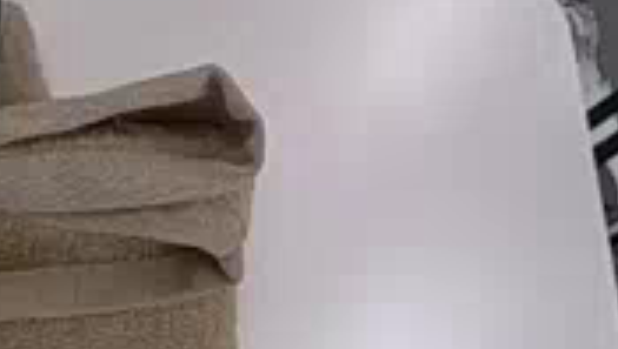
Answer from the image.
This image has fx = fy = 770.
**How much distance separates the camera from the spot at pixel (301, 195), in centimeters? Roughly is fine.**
Roughly 40 centimeters.

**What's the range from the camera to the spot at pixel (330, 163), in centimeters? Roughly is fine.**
I'd say 43 centimeters.

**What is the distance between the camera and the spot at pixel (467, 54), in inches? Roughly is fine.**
Depth: 24 inches.

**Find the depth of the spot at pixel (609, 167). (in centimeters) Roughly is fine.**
Close to 282 centimeters.

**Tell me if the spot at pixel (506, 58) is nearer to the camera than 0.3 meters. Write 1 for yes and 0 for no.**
0

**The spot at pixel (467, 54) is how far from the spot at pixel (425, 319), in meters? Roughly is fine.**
That's roughly 0.27 meters.

